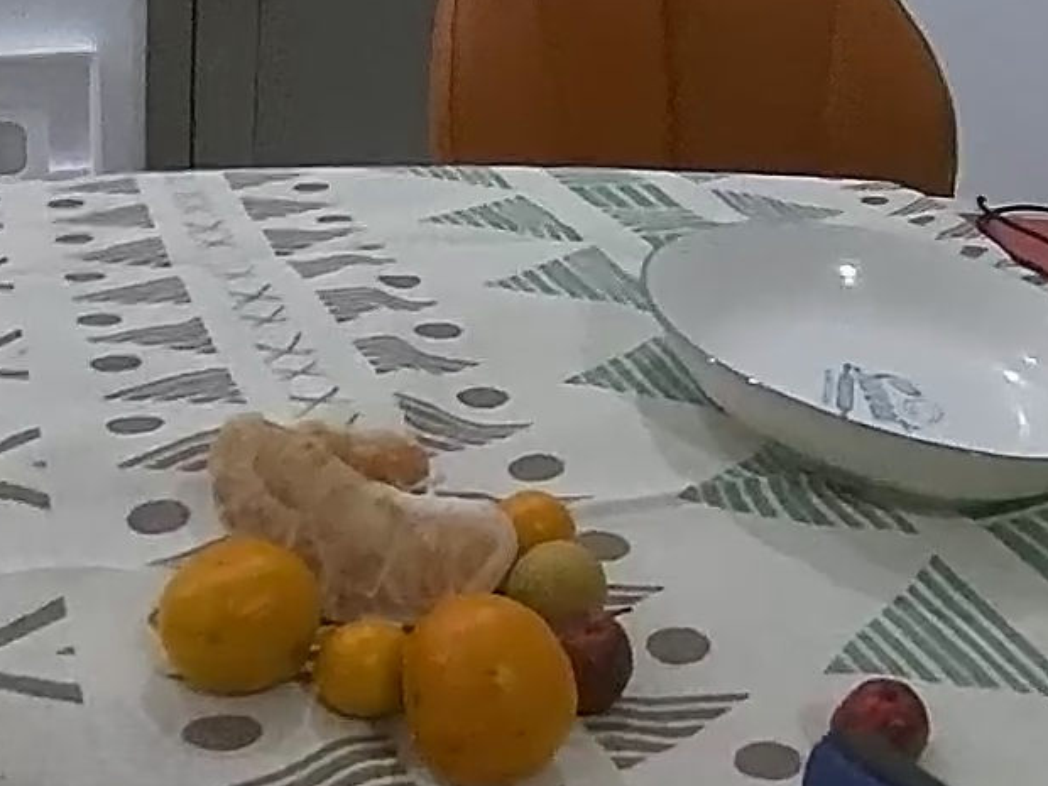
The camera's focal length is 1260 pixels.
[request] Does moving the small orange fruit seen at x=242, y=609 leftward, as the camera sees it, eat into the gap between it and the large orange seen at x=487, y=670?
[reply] no
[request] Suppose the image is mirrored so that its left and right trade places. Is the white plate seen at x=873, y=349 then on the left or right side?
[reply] left
